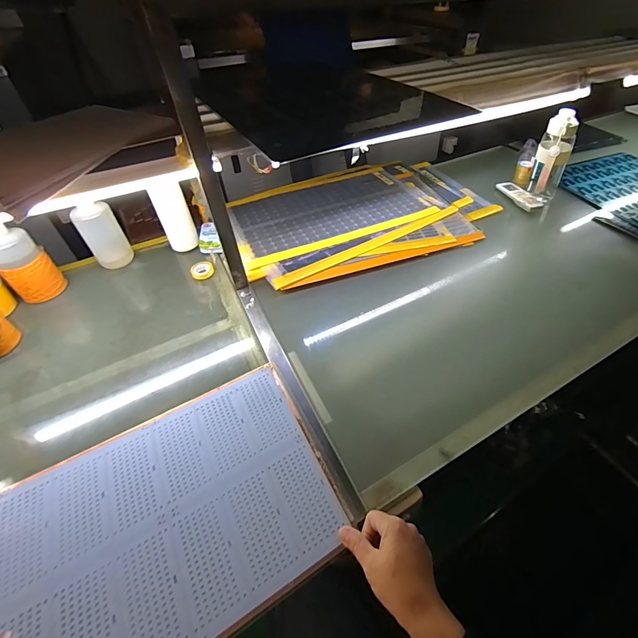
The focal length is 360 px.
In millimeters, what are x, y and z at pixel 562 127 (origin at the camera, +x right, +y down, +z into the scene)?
(601, -471, 778)

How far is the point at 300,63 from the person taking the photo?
1405 millimetres

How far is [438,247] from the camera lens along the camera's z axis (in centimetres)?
82.4

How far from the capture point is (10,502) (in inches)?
20.31

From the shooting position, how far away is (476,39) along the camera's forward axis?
1.73m

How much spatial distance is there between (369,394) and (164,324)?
40.8 cm

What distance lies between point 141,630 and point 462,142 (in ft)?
7.96

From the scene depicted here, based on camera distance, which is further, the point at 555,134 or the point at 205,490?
the point at 555,134

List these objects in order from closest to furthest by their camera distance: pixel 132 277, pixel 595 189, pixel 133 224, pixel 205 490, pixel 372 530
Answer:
pixel 372 530 < pixel 205 490 < pixel 132 277 < pixel 595 189 < pixel 133 224

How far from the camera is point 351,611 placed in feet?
1.62

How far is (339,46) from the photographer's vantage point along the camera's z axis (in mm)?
1354

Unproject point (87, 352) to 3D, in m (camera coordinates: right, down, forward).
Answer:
(-0.400, 0.053, 0.682)

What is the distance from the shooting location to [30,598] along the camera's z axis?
0.45 m

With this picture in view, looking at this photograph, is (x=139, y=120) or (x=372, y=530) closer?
(x=372, y=530)

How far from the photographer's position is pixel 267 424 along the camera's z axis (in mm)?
566

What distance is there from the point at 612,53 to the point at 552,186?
0.43 m

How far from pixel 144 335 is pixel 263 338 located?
220mm

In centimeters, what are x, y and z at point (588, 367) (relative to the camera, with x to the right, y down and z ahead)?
(46.8, 8.2, 58.6)

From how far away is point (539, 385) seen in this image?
1.898ft

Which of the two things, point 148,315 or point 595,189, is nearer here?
point 148,315

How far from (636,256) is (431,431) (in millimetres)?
708

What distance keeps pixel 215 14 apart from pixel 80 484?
5.108 ft

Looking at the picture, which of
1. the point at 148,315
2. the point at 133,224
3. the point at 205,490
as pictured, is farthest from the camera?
the point at 133,224
